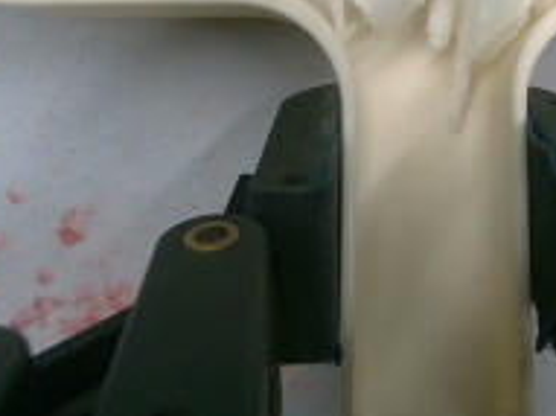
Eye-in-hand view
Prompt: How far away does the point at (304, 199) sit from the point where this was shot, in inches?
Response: 2.9 in

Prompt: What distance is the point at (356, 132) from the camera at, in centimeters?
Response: 9.1 cm

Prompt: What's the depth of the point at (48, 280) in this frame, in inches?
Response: 4.7 in

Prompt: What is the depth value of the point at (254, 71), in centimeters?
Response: 11.1 cm

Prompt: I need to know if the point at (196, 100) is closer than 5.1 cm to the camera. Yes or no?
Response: no

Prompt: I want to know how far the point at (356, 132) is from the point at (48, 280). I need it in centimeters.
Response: 6.2 cm

